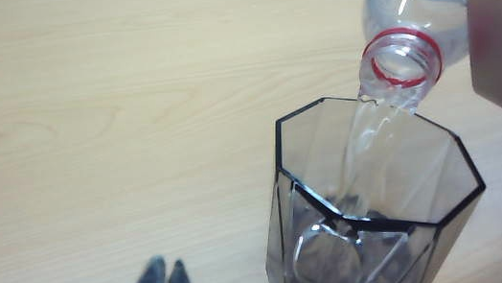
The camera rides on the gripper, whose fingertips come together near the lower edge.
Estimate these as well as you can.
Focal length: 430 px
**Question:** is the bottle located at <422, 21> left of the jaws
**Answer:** no

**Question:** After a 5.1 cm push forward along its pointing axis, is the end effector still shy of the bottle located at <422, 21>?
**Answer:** yes

